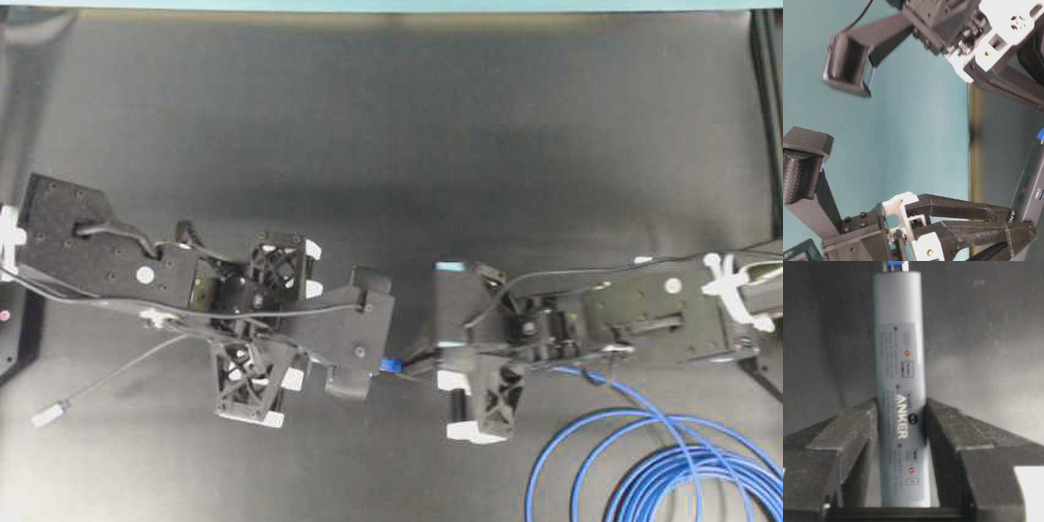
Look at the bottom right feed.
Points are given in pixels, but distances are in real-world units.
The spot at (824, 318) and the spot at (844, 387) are 5 cm apart.
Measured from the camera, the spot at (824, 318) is 22 cm away.
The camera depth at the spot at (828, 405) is 23 cm.
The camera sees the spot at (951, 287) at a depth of 22 cm.
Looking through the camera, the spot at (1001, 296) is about 22 cm away.
